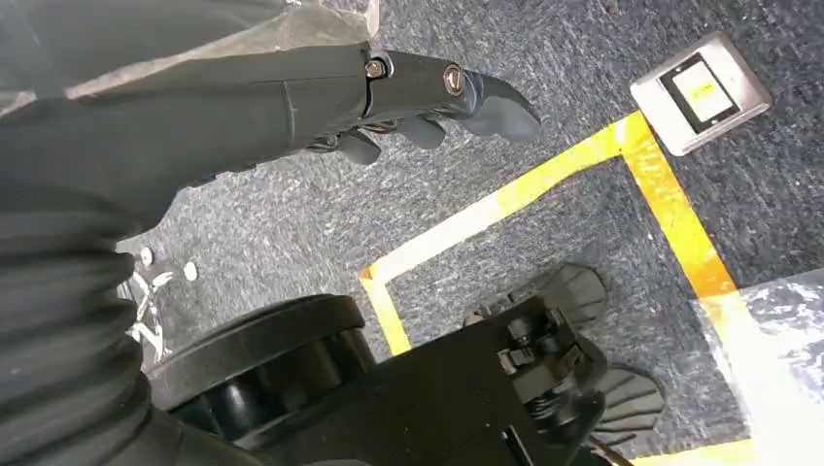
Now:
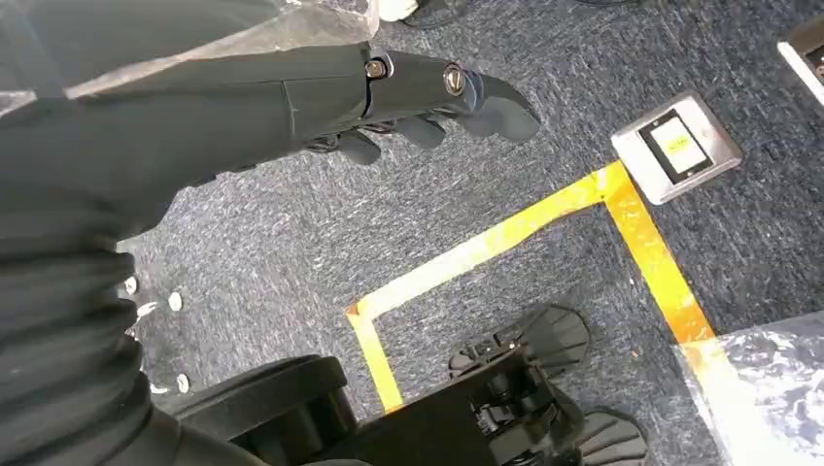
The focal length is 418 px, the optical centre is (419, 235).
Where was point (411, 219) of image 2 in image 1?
[422, 181]
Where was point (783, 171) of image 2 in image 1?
[816, 115]
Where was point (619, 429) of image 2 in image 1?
[636, 384]
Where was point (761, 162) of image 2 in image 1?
[792, 106]
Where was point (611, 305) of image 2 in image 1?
[629, 261]
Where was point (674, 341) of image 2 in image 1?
[694, 296]
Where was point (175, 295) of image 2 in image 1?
[190, 265]
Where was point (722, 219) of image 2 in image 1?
[748, 169]
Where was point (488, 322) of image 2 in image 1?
[502, 282]
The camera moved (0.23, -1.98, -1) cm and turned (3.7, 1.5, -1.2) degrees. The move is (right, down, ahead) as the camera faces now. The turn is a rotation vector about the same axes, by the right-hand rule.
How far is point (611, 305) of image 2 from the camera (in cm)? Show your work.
Same point in image 1: (629, 261)
Lens distortion: small
With the camera's turn undone = (629, 261) rotated by (-3.7, -1.5, 1.2) degrees = (616, 292)
Disparity in y = 292 - 305 = -13 px
Pixels from centre = 292 - 235 = 57 px
Depth = (focal length * move down - pixels from centre * move ahead) / disparity = (418 * (-1.98) - 57 * (-1)) / (-13) = (-827.64 - (-57)) / (-13) = -770.64 / (-13) = 59.3 cm
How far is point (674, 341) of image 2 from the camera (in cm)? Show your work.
Same point in image 1: (694, 296)
Lens distortion: small
With the camera's turn undone = (694, 296) rotated by (-3.7, -1.5, 1.2) degrees = (680, 328)
Disparity in y = 328 - 341 = -13 px
Pixels from centre = 328 - 235 = 93 px
Depth = (focal length * move down - pixels from centre * move ahead) / disparity = (418 * (-1.98) - 93 * (-1)) / (-13) = (-827.64 - (-93)) / (-13) = -734.64 / (-13) = 56.5 cm
